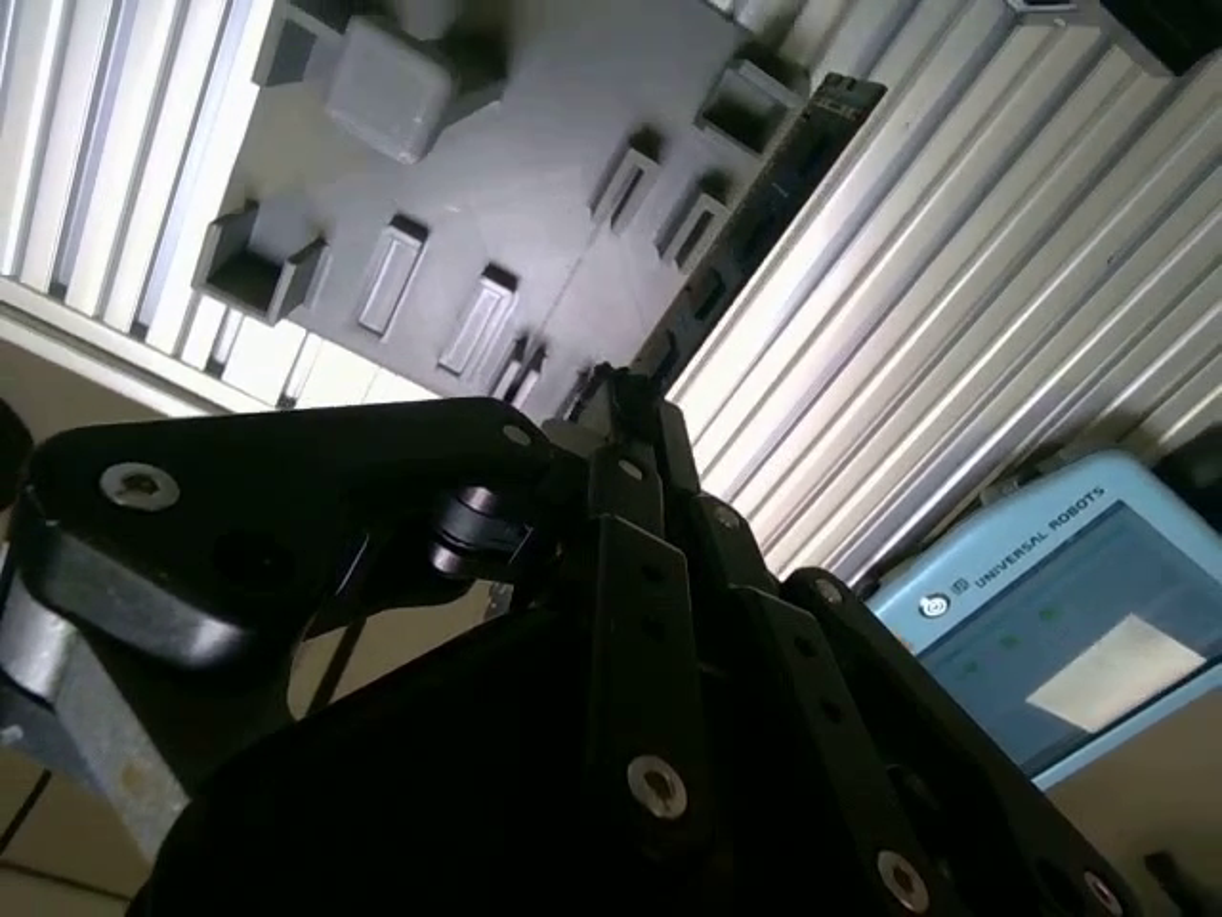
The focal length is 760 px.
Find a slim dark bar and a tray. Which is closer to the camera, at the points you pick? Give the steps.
Slim dark bar: at (762, 213), depth ≈ 15.2 cm
Tray: at (478, 213), depth ≈ 34.5 cm
Compare the depths: 15.2 < 34.5
Answer: slim dark bar
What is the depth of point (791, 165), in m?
0.149
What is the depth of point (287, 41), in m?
0.287
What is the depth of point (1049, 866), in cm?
7.7
